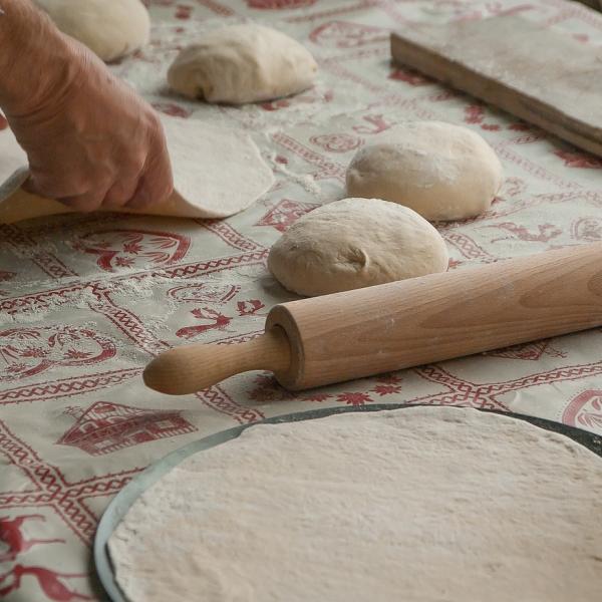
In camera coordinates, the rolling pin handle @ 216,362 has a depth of 97.4cm.
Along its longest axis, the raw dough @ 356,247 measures 11.9cm.
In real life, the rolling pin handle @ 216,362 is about 8.7cm long.
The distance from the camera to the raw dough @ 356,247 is 111.0cm.
